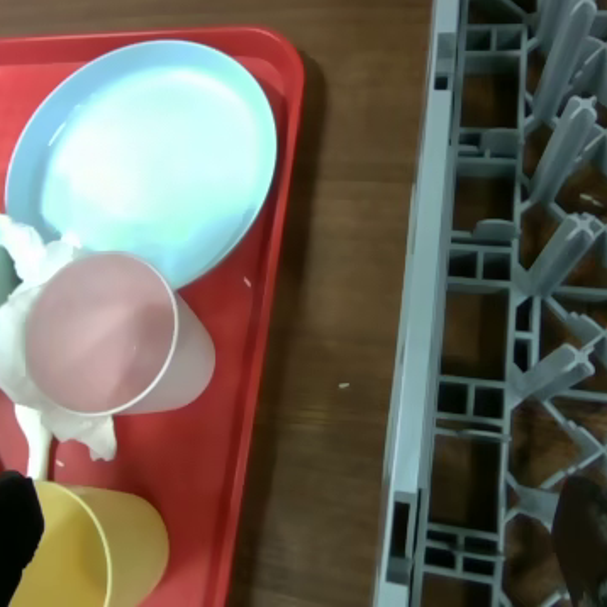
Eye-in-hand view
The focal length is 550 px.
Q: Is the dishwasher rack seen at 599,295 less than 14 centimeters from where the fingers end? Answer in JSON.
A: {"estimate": false}
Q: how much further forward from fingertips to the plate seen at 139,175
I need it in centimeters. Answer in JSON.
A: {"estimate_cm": 29}
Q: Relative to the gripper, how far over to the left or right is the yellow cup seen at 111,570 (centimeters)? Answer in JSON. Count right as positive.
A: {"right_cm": -7}
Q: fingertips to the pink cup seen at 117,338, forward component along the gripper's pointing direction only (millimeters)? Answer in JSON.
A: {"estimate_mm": 201}
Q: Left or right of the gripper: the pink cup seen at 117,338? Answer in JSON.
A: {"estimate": "left"}
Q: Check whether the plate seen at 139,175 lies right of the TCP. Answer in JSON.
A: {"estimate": false}
